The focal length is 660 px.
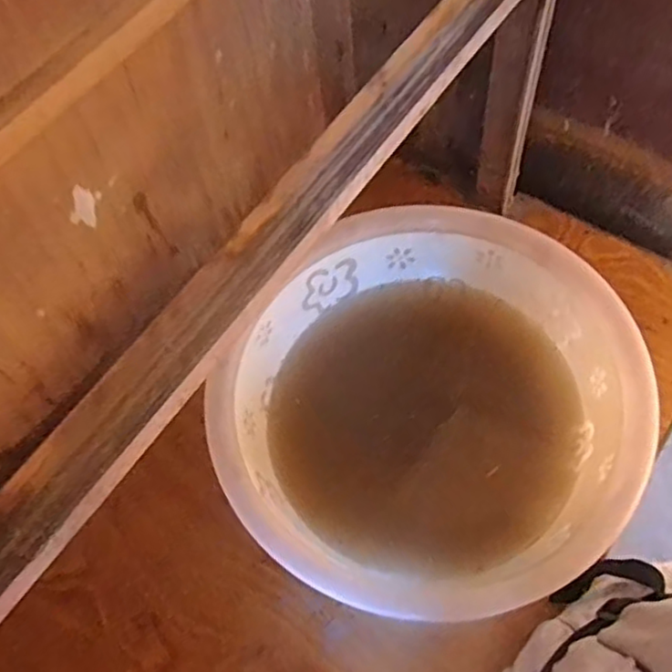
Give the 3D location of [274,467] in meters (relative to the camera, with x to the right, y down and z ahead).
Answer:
(-0.057, 0.124, 0.617)

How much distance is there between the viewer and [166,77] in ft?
2.037

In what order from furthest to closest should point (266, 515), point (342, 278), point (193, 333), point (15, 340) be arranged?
point (342, 278) > point (15, 340) > point (266, 515) > point (193, 333)

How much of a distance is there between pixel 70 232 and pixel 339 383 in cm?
28.2

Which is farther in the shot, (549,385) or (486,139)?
(486,139)

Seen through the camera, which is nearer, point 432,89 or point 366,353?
point 432,89

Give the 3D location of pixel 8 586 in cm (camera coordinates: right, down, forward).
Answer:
(-15.9, 12.2, 32.0)

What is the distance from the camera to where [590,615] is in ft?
1.530

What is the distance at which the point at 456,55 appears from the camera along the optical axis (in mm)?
464

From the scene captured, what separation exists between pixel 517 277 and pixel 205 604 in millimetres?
441

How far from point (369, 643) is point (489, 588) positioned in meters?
0.155

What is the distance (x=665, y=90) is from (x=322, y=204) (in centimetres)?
43.7

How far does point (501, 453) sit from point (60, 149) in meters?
0.478

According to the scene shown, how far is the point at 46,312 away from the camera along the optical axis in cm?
60.7

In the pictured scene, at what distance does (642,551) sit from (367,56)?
1146mm

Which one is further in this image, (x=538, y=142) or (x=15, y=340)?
(x=538, y=142)

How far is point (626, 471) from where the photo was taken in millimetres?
493

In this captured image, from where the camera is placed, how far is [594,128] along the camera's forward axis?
2.367 feet

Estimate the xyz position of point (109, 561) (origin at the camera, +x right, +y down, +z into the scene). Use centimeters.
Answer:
(-22.3, 22.3, 64.7)

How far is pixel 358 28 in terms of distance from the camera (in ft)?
2.435

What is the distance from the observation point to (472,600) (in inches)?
18.94

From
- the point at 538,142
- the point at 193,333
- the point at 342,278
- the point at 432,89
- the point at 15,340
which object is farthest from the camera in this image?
the point at 538,142

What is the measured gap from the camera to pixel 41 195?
549 mm
